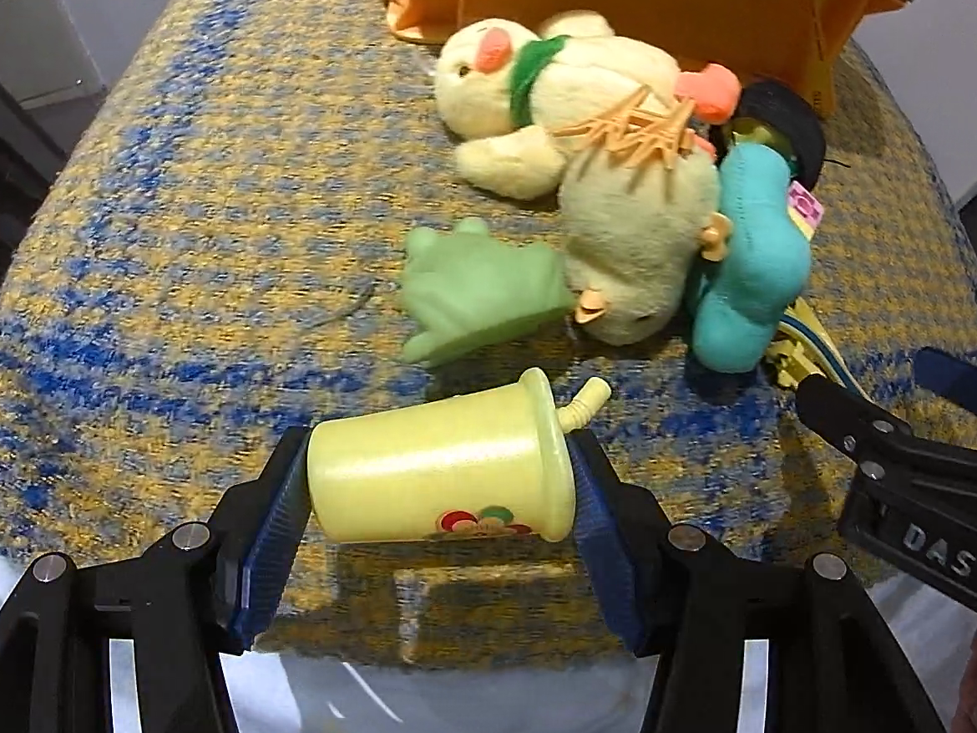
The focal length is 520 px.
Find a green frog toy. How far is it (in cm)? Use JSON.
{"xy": [478, 290], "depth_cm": 13.8}
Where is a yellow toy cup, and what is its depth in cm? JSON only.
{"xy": [444, 474], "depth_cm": 9.9}
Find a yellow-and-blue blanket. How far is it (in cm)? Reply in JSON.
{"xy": [177, 211], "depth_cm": 20.2}
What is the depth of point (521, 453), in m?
0.10
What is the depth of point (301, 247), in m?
0.20
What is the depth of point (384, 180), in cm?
21.1
